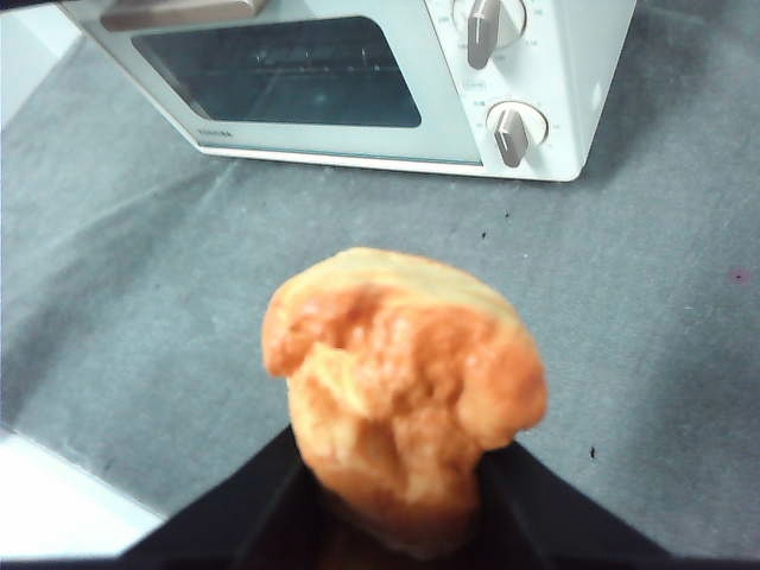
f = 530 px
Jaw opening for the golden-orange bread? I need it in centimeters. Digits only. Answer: 4.2
